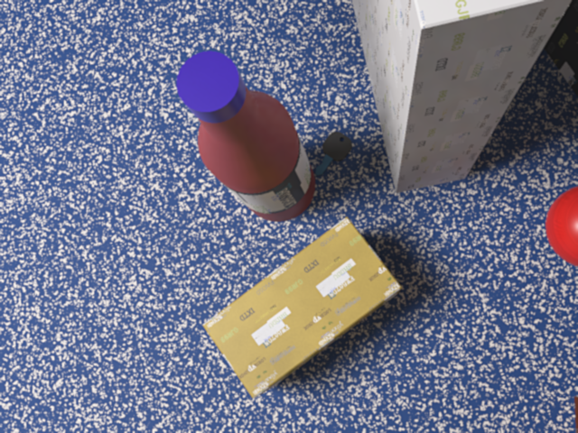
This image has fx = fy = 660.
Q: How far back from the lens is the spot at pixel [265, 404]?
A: Roughly 0.506 m.
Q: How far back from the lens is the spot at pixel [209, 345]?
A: Roughly 0.519 m.
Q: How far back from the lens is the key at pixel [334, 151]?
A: Roughly 0.528 m.
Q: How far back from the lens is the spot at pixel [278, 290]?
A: Roughly 0.442 m.
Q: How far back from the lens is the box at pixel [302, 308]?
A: Roughly 0.438 m.
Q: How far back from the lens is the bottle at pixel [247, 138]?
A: Roughly 0.355 m.
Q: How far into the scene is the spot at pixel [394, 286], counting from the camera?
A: Roughly 0.433 m.
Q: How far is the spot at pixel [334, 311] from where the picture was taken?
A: Roughly 0.435 m.
